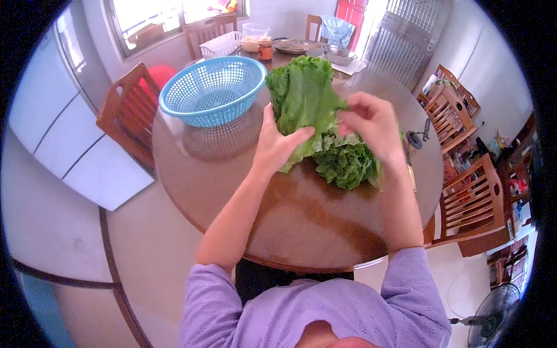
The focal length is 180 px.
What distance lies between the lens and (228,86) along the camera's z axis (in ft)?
1.770

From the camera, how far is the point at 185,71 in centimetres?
46.8

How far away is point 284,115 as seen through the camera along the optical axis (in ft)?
0.929

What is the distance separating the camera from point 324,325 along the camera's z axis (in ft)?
0.528

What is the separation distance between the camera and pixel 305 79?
0.229 meters

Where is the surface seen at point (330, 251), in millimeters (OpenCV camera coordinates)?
(174, 196, 479)

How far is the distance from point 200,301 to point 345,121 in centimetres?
35.0

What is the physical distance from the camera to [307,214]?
0.495 meters

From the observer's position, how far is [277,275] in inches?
20.13

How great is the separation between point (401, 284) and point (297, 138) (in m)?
0.298

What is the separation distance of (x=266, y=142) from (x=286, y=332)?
28.7 centimetres

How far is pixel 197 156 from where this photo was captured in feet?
1.704

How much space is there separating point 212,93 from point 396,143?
569mm

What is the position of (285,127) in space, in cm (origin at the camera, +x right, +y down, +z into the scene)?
(2.3, -9.9, 29.5)

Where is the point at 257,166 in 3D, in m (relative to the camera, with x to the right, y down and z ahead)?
(-0.023, -0.030, 0.284)

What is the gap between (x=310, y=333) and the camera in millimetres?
156

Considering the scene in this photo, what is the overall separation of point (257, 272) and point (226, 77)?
67.8cm
